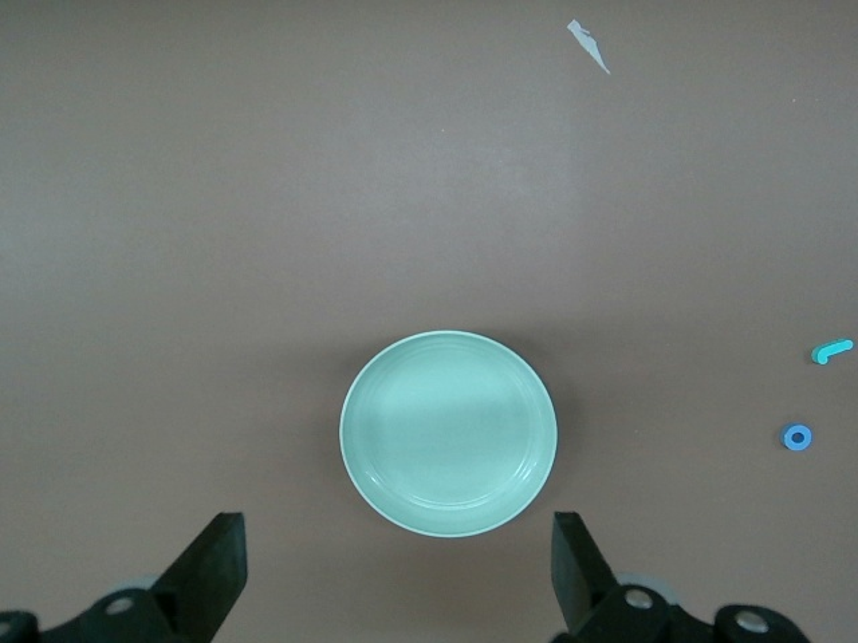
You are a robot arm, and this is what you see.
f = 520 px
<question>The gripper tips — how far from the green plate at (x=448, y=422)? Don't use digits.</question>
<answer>thirty-three centimetres</answer>
